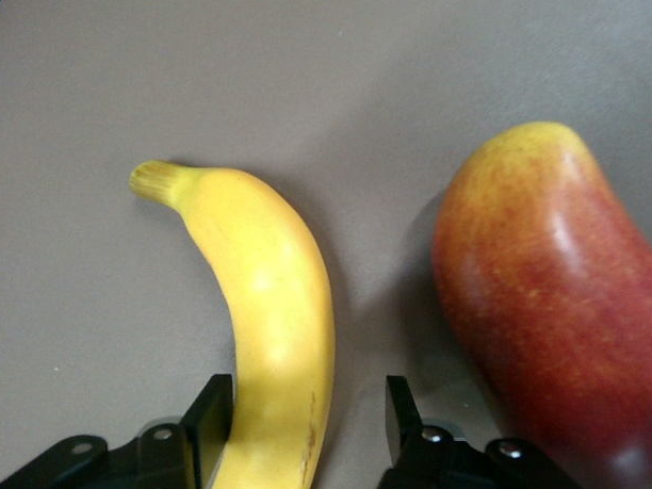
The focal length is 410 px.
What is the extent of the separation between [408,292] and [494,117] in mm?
78

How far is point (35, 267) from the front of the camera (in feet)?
0.654

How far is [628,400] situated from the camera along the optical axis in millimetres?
102

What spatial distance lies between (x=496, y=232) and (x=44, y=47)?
0.726 feet

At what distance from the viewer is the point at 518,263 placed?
113mm

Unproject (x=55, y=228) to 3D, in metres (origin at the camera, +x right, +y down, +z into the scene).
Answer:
(-0.129, -0.008, 0.198)

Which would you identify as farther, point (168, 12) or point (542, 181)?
point (168, 12)

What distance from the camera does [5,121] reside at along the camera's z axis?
204 millimetres

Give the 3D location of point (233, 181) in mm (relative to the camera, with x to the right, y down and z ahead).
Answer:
(-35, -24, 159)

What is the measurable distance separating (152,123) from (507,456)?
188mm

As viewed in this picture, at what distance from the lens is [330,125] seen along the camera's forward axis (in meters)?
0.175

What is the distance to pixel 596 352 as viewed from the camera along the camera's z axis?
10.5 cm

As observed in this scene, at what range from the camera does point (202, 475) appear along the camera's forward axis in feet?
0.404

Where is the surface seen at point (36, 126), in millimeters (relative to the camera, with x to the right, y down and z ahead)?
(-139, -57, 201)

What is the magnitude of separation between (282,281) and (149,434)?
0.061 metres

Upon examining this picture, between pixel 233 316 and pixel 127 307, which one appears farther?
pixel 127 307

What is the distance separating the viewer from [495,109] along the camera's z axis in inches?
6.45

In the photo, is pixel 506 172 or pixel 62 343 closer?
pixel 506 172

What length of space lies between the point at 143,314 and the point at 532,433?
6.38 inches

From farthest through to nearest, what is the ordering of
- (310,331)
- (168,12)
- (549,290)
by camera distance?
(168,12) > (310,331) > (549,290)

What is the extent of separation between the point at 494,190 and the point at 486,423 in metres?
0.098

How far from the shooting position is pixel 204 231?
0.157 metres

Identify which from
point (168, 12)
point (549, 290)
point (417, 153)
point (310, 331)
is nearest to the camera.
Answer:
point (549, 290)
